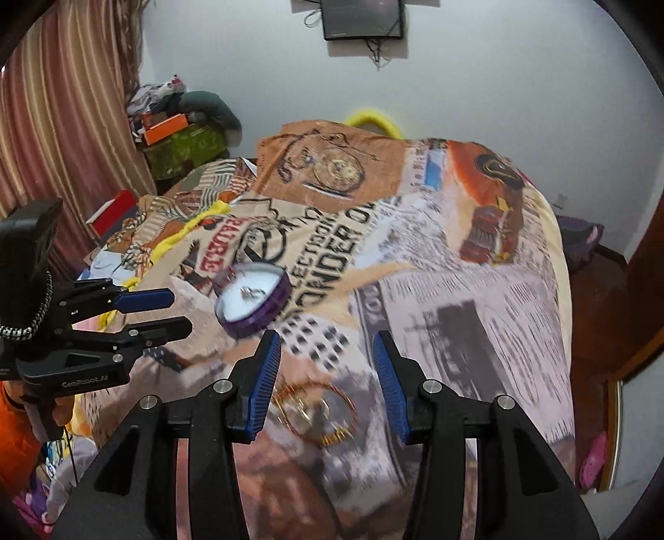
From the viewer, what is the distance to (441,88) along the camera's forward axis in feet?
3.054

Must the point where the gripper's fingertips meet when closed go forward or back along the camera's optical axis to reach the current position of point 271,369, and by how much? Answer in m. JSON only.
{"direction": "back", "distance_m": 0.030}

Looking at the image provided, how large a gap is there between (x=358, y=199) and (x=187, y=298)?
422 mm

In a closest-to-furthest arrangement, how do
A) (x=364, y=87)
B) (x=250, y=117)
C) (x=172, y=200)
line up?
(x=172, y=200)
(x=364, y=87)
(x=250, y=117)

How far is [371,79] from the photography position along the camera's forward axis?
1.036m

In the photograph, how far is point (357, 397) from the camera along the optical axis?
193 millimetres

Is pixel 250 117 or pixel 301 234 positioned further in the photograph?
pixel 250 117

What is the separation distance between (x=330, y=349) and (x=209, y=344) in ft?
0.505

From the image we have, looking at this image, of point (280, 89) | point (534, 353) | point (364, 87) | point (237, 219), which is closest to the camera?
point (534, 353)

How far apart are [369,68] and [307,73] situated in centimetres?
35.5

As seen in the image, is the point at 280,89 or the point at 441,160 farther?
the point at 280,89

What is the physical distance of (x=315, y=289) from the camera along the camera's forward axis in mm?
328

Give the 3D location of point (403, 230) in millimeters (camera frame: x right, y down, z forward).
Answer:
(120, -66, 370)

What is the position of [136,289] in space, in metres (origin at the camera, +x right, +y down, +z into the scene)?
(-0.369, 0.029, 0.409)

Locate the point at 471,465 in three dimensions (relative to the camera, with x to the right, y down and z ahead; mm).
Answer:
(116, 151, 134)

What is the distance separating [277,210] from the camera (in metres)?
0.571

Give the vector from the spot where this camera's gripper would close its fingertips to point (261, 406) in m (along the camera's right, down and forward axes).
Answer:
(-0.023, 0.009, -0.051)

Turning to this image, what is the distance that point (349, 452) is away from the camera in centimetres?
15.6

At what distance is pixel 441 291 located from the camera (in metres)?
0.273

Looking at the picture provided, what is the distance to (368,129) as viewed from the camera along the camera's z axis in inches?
48.83

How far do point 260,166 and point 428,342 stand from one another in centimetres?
60.7

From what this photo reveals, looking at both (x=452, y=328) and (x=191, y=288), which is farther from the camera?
(x=191, y=288)

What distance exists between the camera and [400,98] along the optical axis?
106.3 cm

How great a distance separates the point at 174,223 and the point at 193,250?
536mm

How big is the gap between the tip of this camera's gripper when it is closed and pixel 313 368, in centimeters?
9.9

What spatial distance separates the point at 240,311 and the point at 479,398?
27.0cm

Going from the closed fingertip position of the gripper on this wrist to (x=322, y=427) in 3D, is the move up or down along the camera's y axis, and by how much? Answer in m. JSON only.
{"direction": "down", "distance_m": 0.082}
